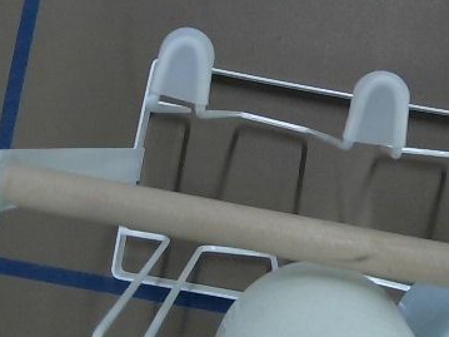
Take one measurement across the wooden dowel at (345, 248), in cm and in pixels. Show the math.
Actual size: about 1.2 cm
Opposite edges: (342, 267), (350, 226)
Size in pixels = sqrt((350 - 342)^2 + (267 - 226)^2) = 42 px
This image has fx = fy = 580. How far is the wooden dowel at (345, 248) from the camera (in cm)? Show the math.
Distance from the camera = focal length * actual size / size in pixels = 580 * 1.2 / 42 = 16.6 cm
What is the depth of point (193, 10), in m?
0.356
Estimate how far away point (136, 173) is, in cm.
34.5
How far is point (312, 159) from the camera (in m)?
0.350
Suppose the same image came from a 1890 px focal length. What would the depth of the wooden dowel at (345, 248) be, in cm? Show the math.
Distance from the camera = focal length * actual size / size in pixels = 1890 * 1.2 / 42 = 54.0 cm
